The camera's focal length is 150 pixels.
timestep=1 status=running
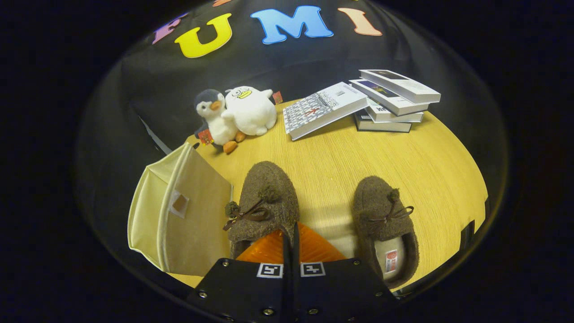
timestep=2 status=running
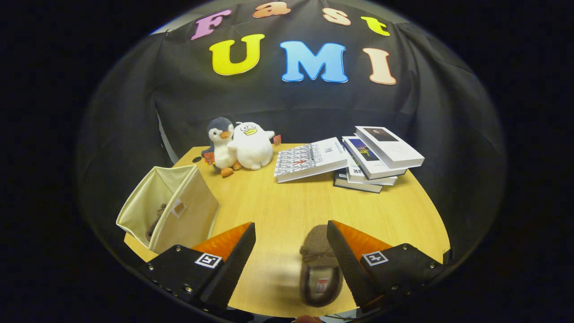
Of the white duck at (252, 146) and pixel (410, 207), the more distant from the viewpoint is the white duck at (252, 146).
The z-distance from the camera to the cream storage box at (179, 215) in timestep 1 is 16.1 cm.
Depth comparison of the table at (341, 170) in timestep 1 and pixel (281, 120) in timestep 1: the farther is pixel (281, 120) in timestep 1.
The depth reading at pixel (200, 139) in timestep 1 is 39.6 cm.
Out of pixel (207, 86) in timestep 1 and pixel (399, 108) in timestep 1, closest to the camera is pixel (399, 108) in timestep 1.
